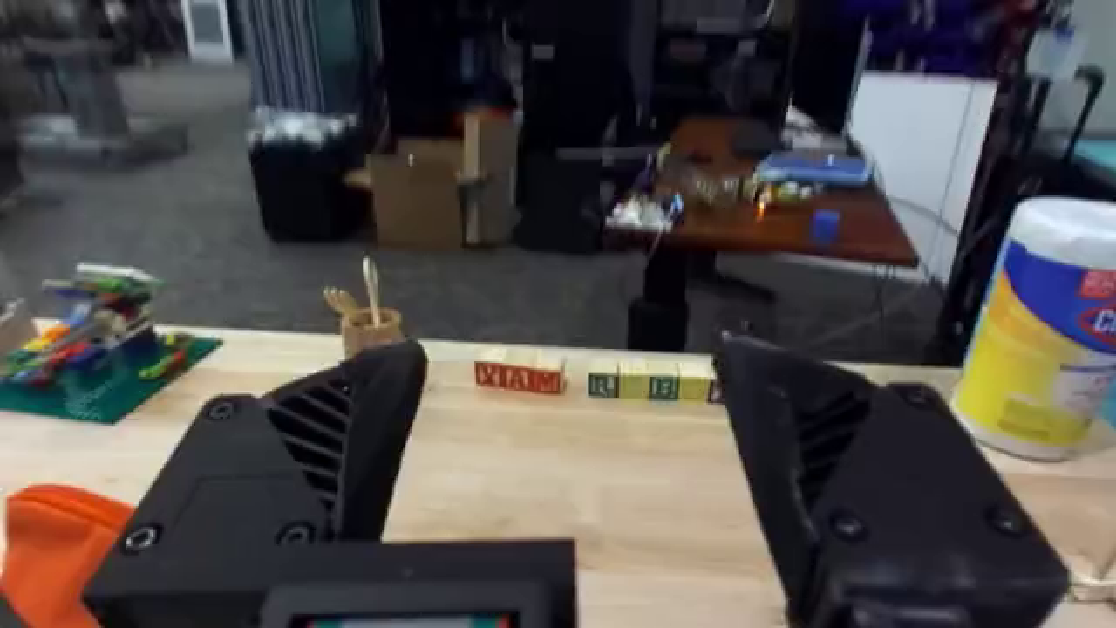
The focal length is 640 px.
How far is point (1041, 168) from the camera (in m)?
2.151
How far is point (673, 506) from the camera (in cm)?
50.9
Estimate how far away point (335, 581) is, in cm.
9.4
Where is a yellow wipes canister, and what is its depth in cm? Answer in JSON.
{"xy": [1055, 332], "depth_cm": 51.4}
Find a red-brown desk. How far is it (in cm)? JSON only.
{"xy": [757, 229], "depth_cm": 145.2}
